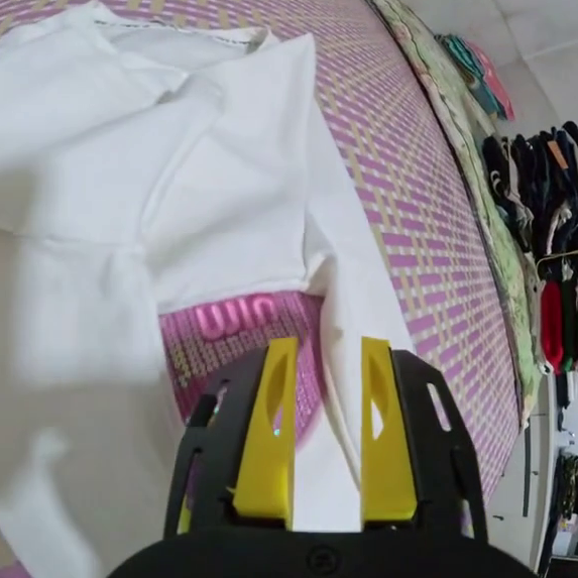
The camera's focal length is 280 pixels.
- depth to point (518, 463) (meters): 1.317
- closer to camera (point (352, 216) vs point (222, 260)): point (222, 260)
- point (513, 314) distance to camera (meters): 0.675
